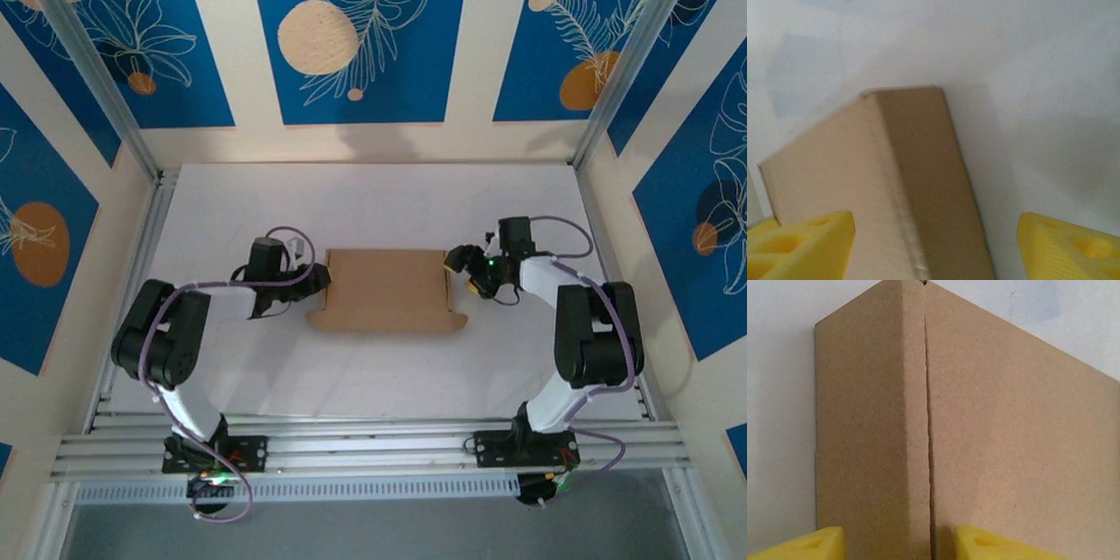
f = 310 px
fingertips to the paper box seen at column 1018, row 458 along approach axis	1.5 inches
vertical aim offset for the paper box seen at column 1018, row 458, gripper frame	up by 0.2 inches
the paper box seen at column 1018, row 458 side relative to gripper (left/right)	right
